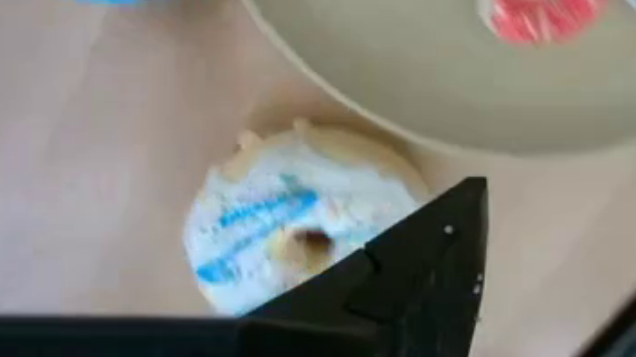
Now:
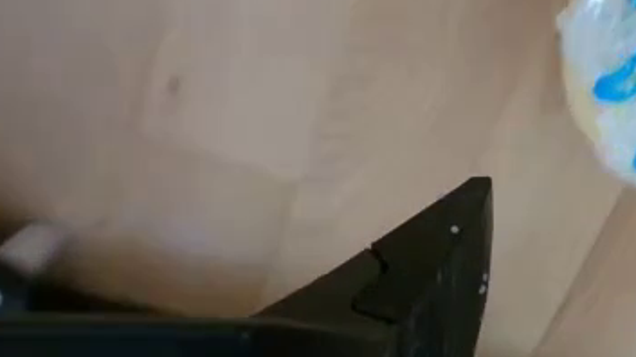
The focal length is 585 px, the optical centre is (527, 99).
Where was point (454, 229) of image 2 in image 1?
on the gripper
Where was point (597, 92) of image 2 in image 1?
[202, 278]
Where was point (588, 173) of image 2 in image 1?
hidden
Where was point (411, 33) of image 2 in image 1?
[82, 195]
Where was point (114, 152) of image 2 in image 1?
out of view
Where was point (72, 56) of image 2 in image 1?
out of view
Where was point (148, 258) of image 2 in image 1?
out of view
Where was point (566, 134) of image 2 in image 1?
hidden
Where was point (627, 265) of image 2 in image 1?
out of view
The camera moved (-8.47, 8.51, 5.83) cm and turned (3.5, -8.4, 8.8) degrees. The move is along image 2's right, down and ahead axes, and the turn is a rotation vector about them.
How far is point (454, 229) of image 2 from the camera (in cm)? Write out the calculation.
In image 1: it moves with the camera, so can't triangulate
Estimated depth ≈ 8.7 cm
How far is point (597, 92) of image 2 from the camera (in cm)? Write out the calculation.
In image 1: (202, 278)
Lens distortion: small
With the camera's turn undone = (202, 278) rotated by (-3.5, 8.4, -8.8) degrees = (332, 345)
Parallax in x = 332 − 597 = -265 px
Pixels from centre = 332 − 527 = -195 px
Depth = (focal length × move right − pixels from centre × move ahead) ÷ parallax = (585 × (-8.47) − (-195) × 5.83) ÷ (-265) = (-4954.95 − (-1136.85)) ÷ (-265) = -3818.1 ÷ (-265) = 14.4 cm
